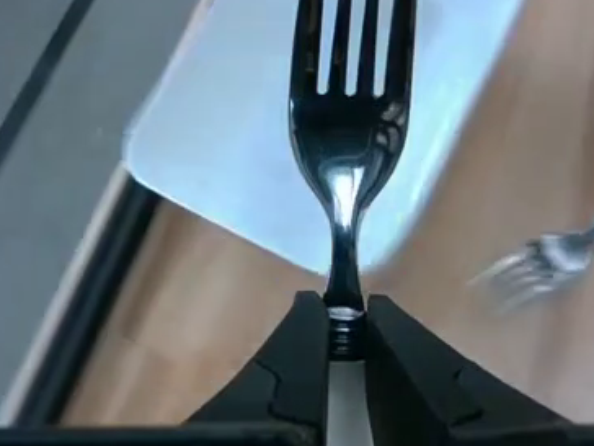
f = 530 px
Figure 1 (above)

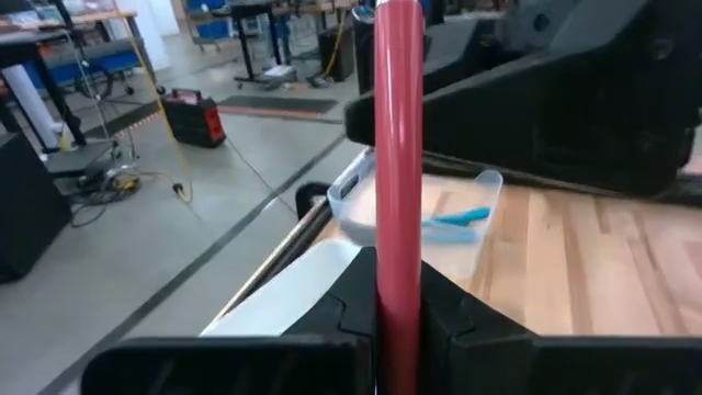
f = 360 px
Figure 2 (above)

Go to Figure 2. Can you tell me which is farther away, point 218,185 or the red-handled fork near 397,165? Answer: Point 218,185
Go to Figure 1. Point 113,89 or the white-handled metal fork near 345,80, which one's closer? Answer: The white-handled metal fork near 345,80
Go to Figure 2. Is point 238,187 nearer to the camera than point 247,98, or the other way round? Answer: Point 238,187
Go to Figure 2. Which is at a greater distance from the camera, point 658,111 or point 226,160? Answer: Point 226,160
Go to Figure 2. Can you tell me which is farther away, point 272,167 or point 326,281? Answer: Point 272,167
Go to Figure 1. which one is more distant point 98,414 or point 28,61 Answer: Point 28,61
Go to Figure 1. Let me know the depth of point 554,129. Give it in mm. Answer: 289 mm
